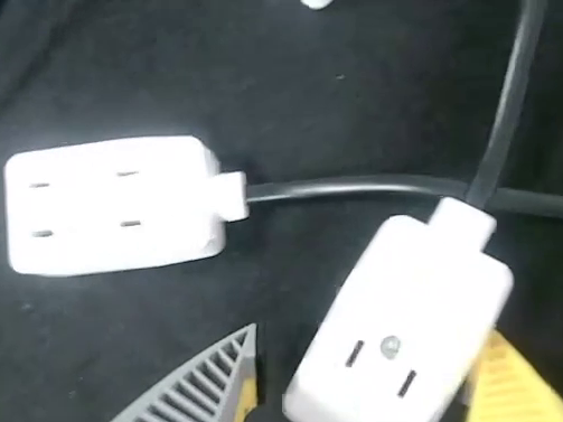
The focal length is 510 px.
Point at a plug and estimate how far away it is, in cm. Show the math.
Location: (415, 310)
Endpoints: (340, 290), (470, 366)
Size in pixels = sqrt((470 - 340)**2 + (366 - 290)**2) = 151 px
Real size ~ 2.9 cm
Distance from the camera = focal length * real size / size in pixels = 510 * 2.9 / 151 = 9.8 cm
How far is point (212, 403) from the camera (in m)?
0.097
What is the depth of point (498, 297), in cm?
10.0
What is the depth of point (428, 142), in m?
0.119
